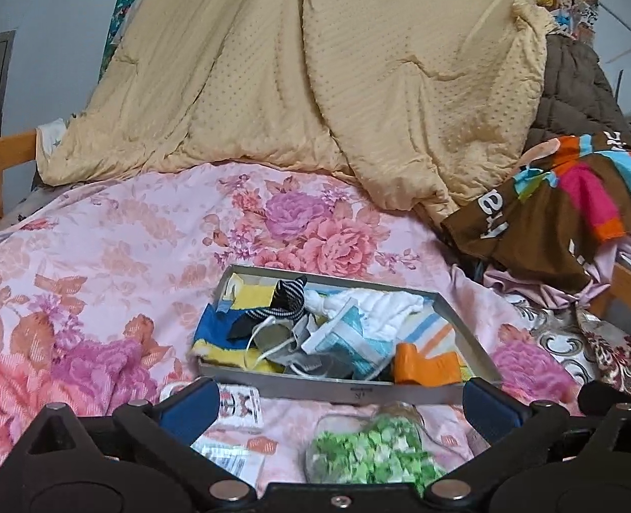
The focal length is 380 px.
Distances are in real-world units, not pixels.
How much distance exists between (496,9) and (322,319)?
1.115 meters

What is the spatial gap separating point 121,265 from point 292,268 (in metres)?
0.297

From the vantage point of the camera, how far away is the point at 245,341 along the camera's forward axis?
0.439 metres

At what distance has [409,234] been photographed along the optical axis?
0.757 meters

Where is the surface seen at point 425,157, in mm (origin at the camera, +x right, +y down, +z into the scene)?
(264, -245, 875)

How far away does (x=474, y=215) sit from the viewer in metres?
0.702

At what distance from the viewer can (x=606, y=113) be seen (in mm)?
758

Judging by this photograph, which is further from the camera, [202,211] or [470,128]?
[470,128]

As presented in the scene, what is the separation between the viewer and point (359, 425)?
1.053ft

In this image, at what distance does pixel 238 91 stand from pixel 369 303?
63.3 cm

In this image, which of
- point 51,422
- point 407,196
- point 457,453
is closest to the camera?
point 51,422

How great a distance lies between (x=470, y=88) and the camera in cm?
85.5

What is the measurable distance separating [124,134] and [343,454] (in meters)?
0.820

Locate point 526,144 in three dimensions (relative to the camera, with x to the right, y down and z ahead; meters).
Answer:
(0.484, -0.274, 0.760)

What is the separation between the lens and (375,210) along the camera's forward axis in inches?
30.33

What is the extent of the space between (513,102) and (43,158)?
38.63 inches

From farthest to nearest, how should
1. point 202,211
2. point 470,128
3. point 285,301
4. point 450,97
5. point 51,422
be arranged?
1. point 450,97
2. point 470,128
3. point 202,211
4. point 285,301
5. point 51,422

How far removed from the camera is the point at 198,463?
0.064m

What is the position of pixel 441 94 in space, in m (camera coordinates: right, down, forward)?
(0.337, -0.452, 0.933)

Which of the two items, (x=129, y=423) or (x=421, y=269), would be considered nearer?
(x=129, y=423)

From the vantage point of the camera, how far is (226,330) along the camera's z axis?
1.448 feet

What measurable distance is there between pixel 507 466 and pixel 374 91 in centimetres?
100.1

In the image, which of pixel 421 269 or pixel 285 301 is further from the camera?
pixel 421 269
